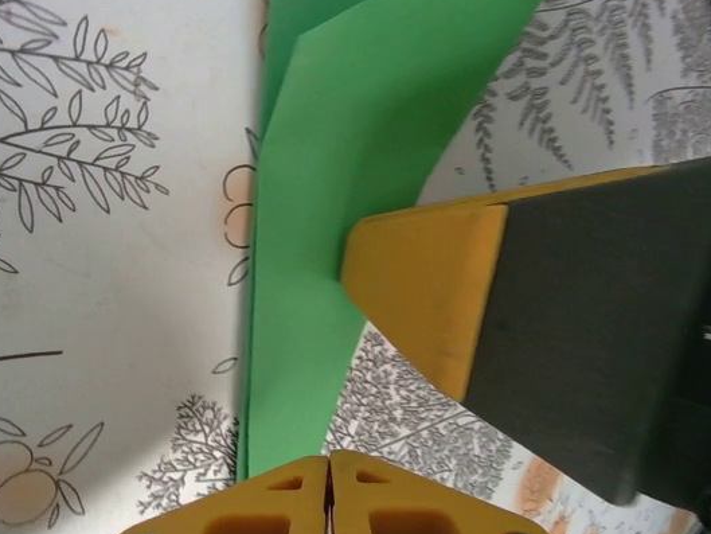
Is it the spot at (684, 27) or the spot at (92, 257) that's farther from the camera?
The spot at (684, 27).
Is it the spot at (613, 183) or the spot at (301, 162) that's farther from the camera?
The spot at (301, 162).
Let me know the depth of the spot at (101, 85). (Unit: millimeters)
83 mm.
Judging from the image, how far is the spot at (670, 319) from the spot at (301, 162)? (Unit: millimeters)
71 mm.
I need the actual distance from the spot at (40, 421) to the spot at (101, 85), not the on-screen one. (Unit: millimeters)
57 mm.
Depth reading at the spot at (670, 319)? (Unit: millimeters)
83 mm.
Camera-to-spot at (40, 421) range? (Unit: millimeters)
84 mm.
